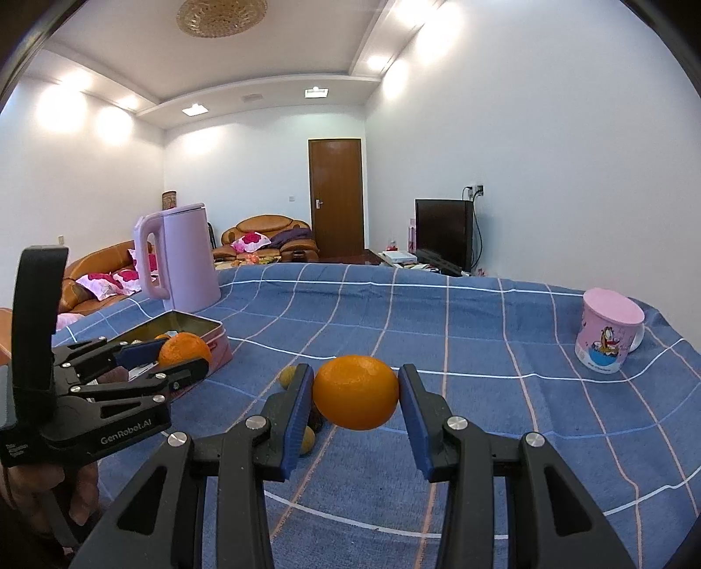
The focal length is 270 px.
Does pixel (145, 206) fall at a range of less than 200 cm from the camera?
nope

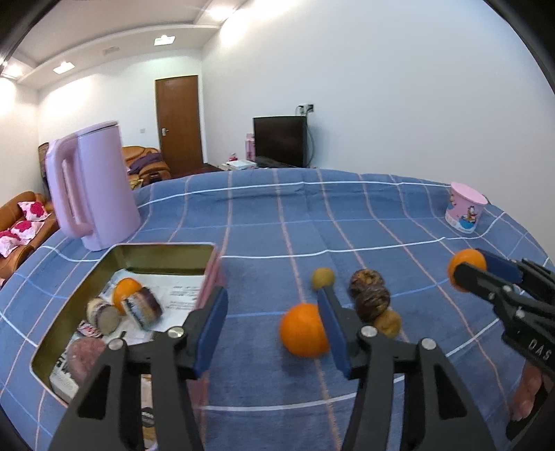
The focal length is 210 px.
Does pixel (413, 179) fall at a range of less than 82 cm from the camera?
yep

